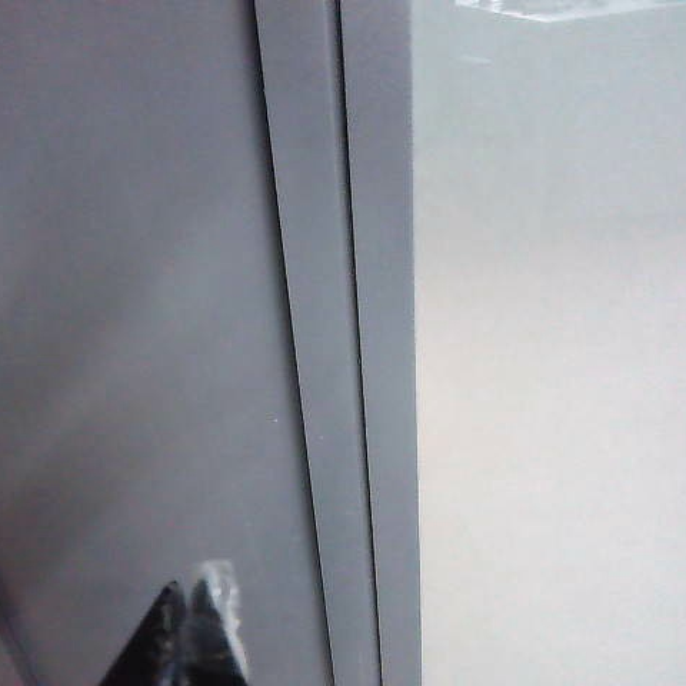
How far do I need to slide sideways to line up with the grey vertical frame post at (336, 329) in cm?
4.4 cm right.
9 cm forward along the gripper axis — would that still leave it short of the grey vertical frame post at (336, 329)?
Yes.
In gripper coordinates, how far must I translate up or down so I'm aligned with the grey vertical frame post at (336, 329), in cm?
7.1 cm down.
